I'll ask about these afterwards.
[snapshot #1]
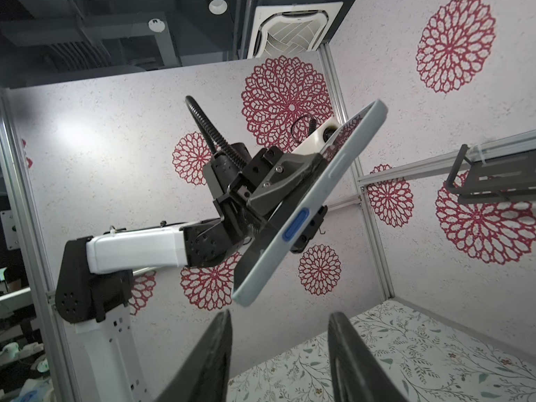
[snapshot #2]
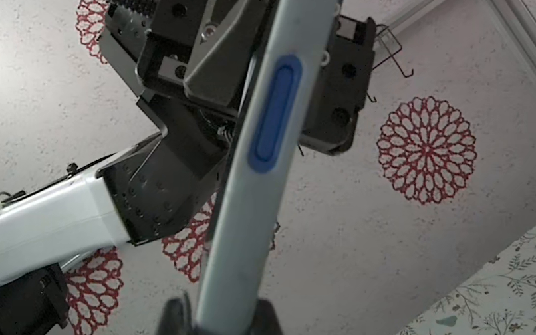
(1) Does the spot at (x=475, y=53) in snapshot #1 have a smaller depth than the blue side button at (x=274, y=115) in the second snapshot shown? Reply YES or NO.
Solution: NO
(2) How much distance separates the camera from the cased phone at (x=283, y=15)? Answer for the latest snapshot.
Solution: 8.1 centimeters
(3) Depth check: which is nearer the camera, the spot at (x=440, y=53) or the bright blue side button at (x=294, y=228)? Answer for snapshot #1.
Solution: the bright blue side button at (x=294, y=228)
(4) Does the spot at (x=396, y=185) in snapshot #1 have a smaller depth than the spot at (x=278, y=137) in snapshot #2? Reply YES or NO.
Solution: NO
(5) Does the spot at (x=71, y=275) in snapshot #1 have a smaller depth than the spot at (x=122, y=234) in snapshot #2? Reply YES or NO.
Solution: NO
